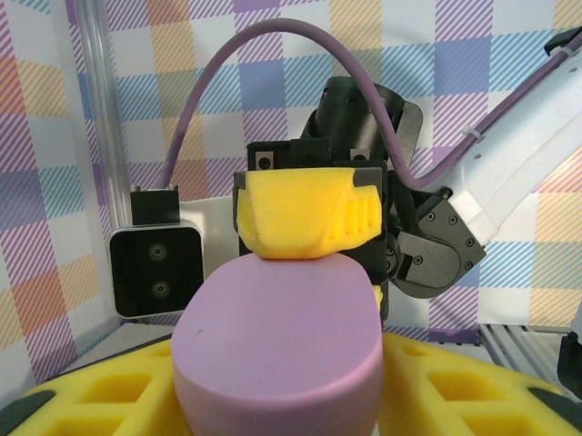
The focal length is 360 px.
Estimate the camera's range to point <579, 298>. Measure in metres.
The camera is 0.635 m from point <579, 298>.
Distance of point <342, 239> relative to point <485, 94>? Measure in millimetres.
It comes to 640 mm.
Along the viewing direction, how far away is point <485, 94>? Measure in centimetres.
Approximately 60.2 cm.
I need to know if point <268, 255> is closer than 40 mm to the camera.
no
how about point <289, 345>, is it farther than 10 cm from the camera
no
